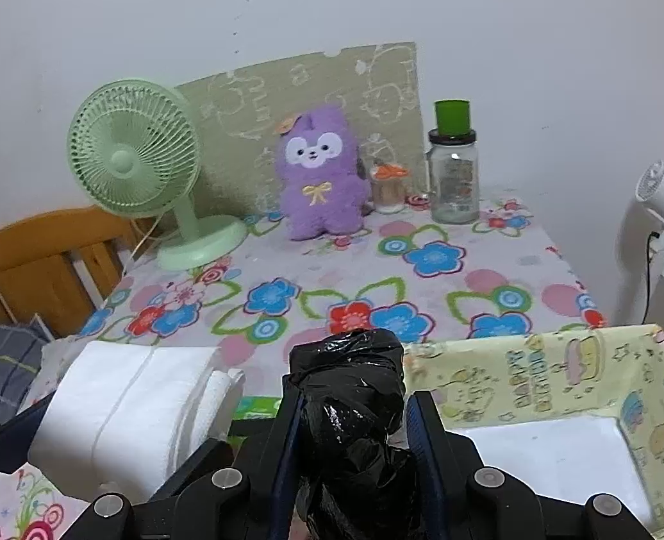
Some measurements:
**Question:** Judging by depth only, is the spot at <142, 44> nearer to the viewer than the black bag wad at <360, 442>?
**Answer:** nope

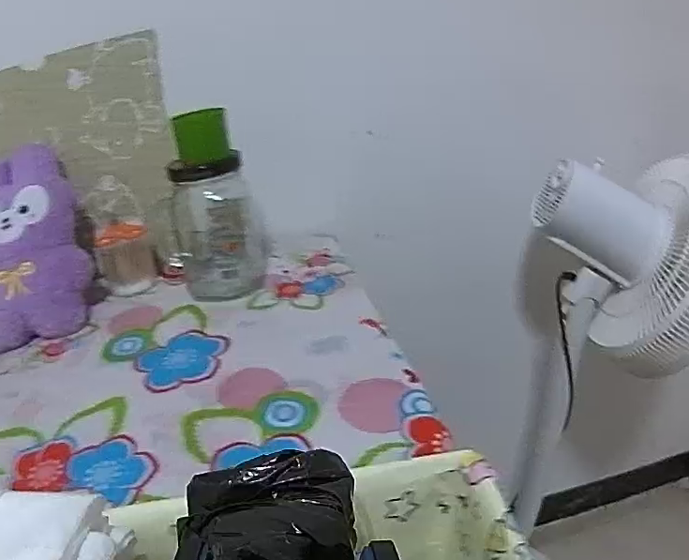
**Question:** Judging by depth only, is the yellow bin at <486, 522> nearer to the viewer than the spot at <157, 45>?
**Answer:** yep

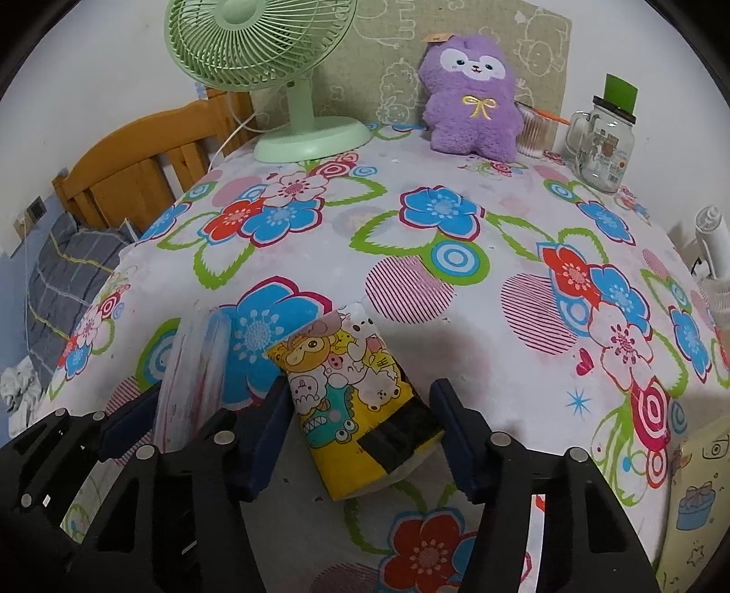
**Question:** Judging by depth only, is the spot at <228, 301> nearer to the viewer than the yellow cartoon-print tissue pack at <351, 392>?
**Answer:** nope

